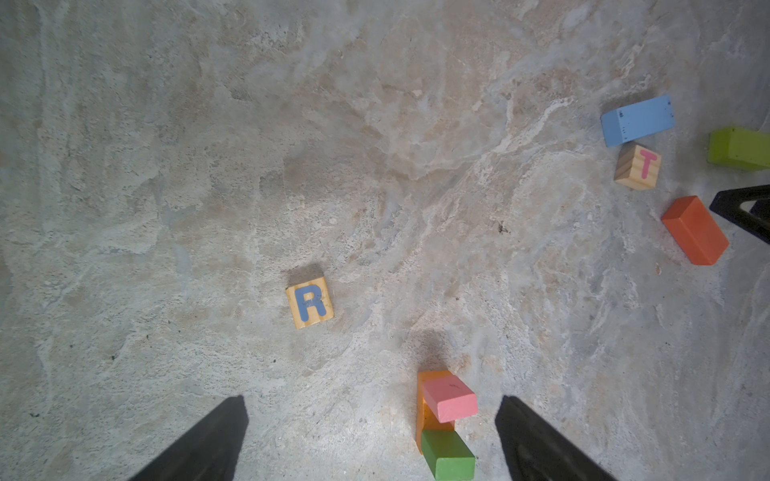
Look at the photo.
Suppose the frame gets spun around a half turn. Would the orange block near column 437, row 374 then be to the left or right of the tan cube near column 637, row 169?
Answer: right
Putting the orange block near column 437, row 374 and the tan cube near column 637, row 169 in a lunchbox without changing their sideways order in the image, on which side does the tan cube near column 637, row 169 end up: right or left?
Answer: right
